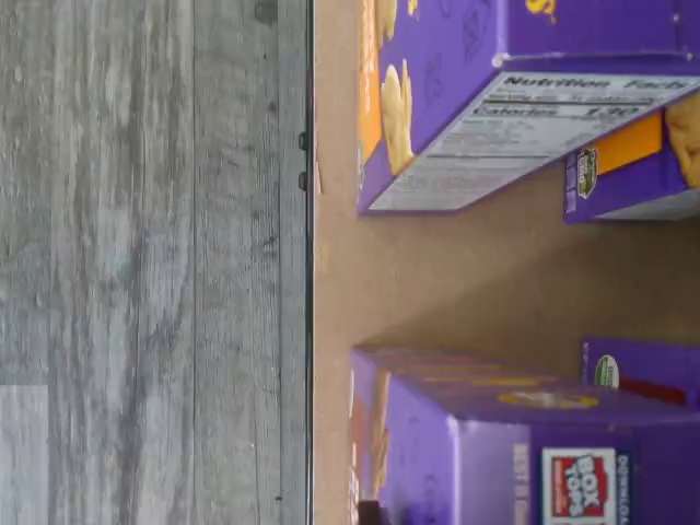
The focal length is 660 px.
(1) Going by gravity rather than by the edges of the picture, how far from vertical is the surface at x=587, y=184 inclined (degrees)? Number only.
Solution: 2
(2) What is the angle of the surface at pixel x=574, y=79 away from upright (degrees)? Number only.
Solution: 2
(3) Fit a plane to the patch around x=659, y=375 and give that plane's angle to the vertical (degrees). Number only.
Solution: 2
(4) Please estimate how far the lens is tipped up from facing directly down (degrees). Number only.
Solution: 6
